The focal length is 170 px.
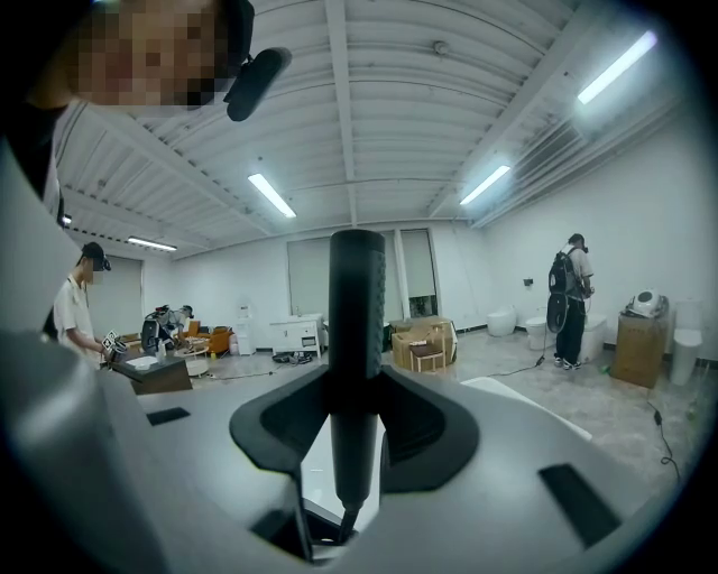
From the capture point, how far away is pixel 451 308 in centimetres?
380.2

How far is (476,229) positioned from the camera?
3.86 meters

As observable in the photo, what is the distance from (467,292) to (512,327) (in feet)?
4.40

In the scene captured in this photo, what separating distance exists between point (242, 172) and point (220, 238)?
2879 mm

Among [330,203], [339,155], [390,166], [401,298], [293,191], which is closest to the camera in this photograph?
[339,155]

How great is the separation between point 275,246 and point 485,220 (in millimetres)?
5059

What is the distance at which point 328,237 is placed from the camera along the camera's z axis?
4.03m

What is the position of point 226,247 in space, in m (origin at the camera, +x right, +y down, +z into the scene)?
(-3.646, -1.037, 3.958)

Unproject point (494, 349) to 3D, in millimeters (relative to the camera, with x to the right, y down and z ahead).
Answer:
(2446, 1163, 2478)

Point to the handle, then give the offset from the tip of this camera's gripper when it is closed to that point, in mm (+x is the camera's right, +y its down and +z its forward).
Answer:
(356, 336), offset (6, -21, -4)

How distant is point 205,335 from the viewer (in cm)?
344.9

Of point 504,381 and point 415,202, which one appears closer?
point 504,381

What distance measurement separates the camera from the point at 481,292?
3766 mm

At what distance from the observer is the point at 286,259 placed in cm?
396.4

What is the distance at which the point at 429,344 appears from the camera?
2150 millimetres

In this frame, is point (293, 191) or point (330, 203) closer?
point (293, 191)

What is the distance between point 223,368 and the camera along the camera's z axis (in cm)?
266.0

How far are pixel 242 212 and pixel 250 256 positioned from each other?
1.62 meters
